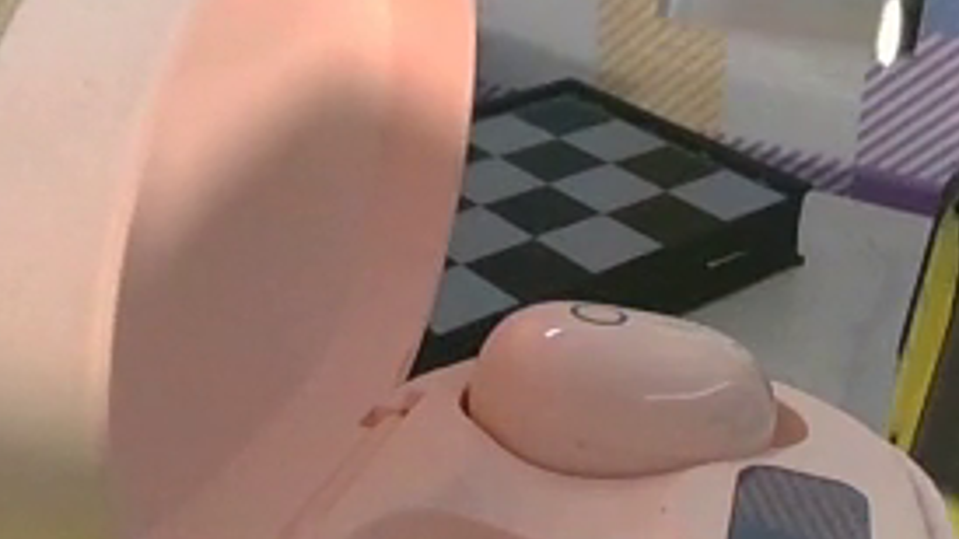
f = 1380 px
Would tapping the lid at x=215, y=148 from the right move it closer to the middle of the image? no
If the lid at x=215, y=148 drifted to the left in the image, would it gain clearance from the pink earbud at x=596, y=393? yes
